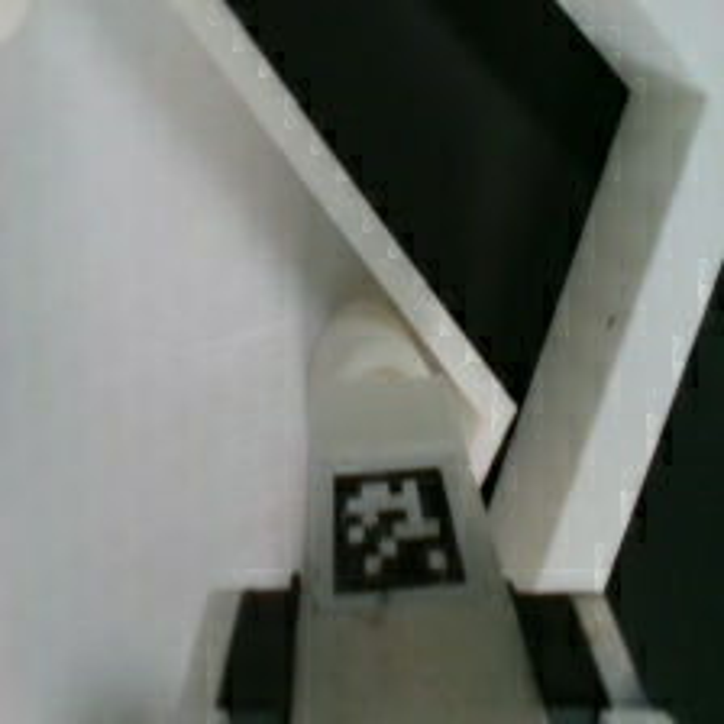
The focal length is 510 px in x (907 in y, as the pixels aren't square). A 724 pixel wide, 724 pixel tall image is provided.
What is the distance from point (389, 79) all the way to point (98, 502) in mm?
104

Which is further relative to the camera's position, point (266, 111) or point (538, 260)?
point (538, 260)

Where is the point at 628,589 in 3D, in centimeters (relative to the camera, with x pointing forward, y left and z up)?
(18.5, -9.4, -4.8)

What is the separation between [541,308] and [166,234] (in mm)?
111

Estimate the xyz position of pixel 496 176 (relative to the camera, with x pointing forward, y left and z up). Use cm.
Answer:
(15.1, -3.8, 3.0)

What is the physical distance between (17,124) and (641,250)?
0.160 m

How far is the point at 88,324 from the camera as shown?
13.5 cm

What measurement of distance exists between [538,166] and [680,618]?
115 millimetres

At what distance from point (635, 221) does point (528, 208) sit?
0.094 ft

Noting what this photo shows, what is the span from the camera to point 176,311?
138 millimetres

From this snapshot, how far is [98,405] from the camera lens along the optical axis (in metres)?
0.138

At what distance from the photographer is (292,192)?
0.139 m

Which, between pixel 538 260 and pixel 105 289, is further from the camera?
pixel 538 260

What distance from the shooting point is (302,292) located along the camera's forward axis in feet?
0.472

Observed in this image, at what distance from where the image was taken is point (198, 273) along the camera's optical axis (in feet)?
0.451

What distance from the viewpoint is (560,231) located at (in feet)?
0.519

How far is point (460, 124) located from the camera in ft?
0.479

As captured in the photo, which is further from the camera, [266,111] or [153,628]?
[153,628]

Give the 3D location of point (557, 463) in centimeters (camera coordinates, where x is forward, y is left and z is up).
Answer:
(14.7, -5.5, -1.7)

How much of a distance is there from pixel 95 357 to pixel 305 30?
7.4cm

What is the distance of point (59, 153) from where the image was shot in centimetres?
12.7
